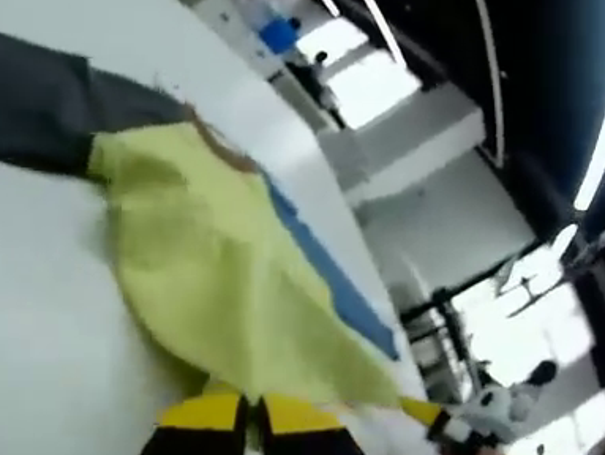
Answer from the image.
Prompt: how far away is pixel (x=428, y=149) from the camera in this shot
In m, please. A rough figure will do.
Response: 4.03 meters.

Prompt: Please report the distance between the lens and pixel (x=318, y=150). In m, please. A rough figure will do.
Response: 1.10 meters.

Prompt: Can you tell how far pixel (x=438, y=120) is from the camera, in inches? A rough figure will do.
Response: 156 inches.

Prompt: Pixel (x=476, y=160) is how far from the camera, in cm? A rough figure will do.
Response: 472 centimeters.

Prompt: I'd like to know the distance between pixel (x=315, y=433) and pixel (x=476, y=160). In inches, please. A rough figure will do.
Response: 217 inches.

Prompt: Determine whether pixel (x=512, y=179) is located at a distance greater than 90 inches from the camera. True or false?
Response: True.

